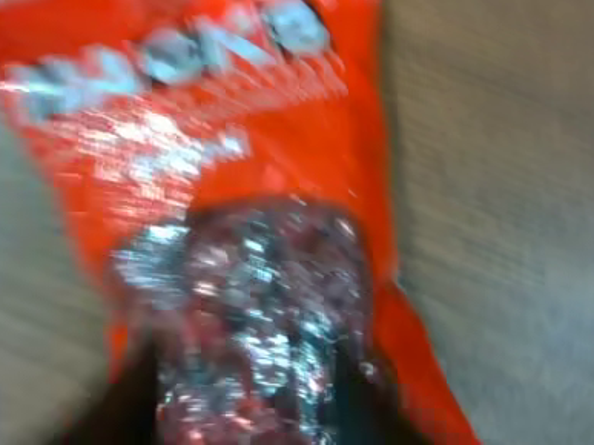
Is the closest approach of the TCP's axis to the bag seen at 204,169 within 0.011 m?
no
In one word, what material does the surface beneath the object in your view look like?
Wood
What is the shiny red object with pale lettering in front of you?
A red plastic packet
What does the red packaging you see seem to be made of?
It seems to be made of thin, glossy plastic.
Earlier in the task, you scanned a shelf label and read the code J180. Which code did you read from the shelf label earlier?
The code you read from the shelf label was J180.
